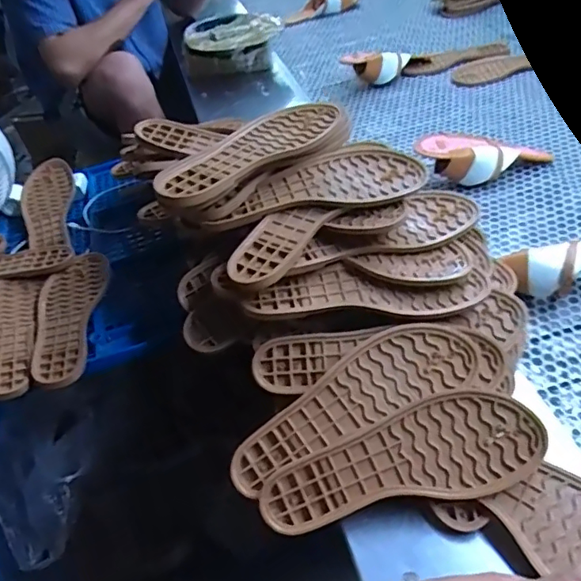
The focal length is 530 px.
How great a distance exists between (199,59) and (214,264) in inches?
27.18

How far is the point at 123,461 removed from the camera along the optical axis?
98.0cm

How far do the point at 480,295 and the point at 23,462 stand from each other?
2.586 feet

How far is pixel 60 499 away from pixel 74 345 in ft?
1.219

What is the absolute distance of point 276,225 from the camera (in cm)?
55.9

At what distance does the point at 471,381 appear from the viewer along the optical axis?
48.2 centimetres

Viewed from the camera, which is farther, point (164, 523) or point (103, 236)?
point (164, 523)

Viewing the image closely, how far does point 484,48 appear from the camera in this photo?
112.4 centimetres

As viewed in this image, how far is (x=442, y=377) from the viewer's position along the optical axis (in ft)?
1.616

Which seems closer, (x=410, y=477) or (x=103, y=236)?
(x=410, y=477)

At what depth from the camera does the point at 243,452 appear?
19.95 inches

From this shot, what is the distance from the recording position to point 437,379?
0.493 metres

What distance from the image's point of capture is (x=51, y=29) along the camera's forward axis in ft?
3.502

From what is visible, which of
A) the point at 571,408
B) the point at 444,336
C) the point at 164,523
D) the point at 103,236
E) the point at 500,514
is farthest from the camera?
the point at 164,523

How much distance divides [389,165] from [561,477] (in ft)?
1.139

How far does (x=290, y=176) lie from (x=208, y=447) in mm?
642

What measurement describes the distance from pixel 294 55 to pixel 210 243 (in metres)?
0.799

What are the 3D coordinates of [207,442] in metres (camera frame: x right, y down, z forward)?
(-0.161, 0.296, 1.038)

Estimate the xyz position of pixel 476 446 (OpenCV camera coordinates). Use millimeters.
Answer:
(162, 136, 467)

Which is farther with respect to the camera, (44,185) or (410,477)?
(44,185)

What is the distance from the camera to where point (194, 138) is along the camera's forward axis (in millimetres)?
661

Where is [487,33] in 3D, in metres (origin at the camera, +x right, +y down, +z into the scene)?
(0.437, -0.568, 1.182)

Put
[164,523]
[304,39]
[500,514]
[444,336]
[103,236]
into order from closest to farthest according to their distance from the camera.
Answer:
[500,514], [444,336], [103,236], [164,523], [304,39]
